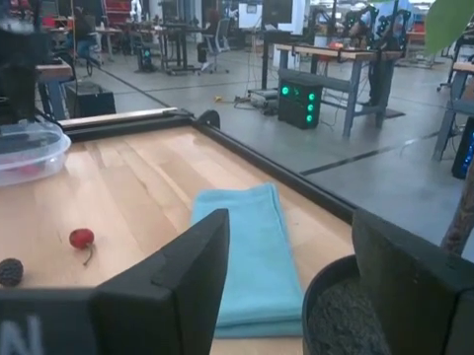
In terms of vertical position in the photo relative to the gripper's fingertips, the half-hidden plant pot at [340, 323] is further down.
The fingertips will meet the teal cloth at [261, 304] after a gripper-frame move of 6 millimetres to the left, 147 millimetres down and 128 millimetres forward.
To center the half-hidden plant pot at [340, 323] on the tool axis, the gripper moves 37 millimetres to the right and 84 millimetres down.
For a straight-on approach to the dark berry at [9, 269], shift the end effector 248 millimetres to the left and 135 millimetres down.
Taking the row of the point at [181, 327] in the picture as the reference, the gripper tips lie above it.
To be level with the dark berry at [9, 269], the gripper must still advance 158 millimetres.
